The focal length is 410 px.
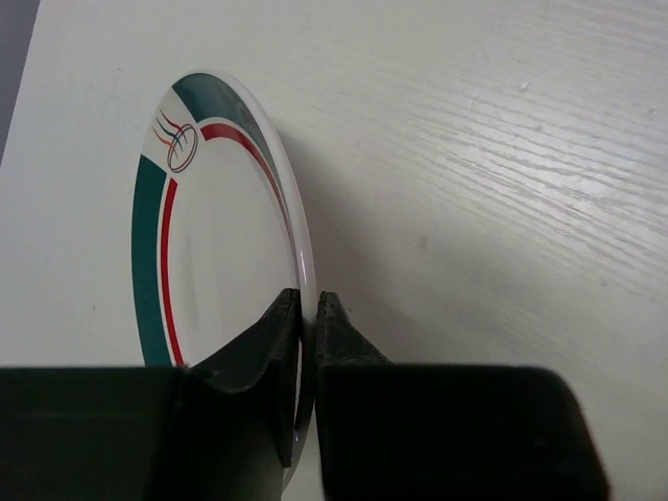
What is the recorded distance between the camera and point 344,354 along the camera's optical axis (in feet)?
0.284

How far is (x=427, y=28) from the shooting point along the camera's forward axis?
193 millimetres

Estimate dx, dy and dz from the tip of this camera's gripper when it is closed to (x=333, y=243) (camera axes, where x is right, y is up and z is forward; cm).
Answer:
(0.9, 2.2, 6.6)

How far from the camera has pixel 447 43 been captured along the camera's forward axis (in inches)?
7.49

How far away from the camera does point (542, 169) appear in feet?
0.589

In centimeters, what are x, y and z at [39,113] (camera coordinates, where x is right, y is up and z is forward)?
(-21.2, 10.4, 29.9)

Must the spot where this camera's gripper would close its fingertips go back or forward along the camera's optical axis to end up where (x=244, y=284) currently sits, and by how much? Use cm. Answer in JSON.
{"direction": "forward", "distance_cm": 6.0}

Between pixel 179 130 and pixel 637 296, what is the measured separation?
21.8 centimetres

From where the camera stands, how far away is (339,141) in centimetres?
21.2

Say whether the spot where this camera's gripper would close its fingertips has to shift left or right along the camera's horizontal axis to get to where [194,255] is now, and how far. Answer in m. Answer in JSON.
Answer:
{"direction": "left", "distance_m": 0.066}

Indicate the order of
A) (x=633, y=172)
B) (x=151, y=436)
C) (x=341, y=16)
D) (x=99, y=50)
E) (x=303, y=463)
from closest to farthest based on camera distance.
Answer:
(x=151, y=436) → (x=303, y=463) → (x=633, y=172) → (x=341, y=16) → (x=99, y=50)

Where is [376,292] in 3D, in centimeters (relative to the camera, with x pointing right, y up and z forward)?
(2.6, -2.0, 21.1)

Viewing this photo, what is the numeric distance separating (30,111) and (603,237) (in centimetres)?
37.6

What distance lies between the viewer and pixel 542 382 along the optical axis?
3.4cm

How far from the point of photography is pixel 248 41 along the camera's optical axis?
229mm

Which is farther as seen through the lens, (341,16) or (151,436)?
(341,16)

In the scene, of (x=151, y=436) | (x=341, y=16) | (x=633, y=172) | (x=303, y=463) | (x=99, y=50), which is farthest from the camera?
(x=99, y=50)

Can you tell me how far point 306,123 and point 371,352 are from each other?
160 millimetres

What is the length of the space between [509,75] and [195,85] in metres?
0.138

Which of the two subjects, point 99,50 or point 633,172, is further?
point 99,50

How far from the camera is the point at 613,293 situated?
173mm

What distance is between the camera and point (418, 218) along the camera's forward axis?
0.659 ft

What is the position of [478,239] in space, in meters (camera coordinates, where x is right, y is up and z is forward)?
(0.071, 0.007, 0.191)

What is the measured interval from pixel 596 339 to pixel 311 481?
7.52 inches

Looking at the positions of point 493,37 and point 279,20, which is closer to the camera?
point 493,37

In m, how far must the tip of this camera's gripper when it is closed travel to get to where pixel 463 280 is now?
0.085

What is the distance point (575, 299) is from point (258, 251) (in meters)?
0.146
